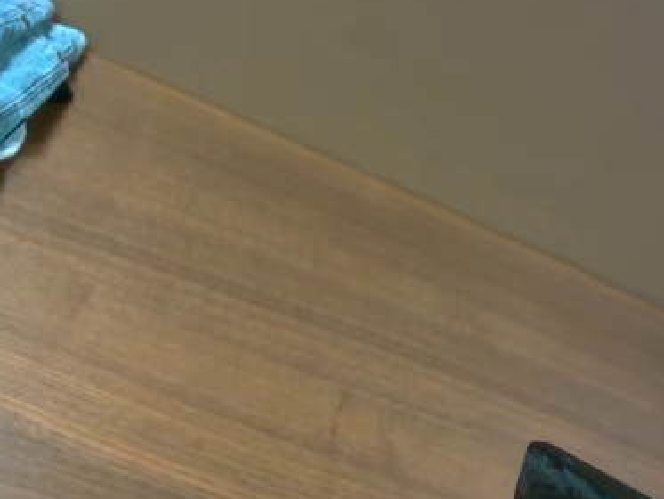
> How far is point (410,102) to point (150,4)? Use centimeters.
About 24.7 cm
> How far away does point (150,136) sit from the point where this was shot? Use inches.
About 18.5 in
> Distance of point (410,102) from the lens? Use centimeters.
About 54.1 cm
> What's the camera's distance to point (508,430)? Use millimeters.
About 408 mm
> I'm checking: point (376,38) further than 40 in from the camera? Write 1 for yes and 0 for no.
0
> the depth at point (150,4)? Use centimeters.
About 49.4 cm
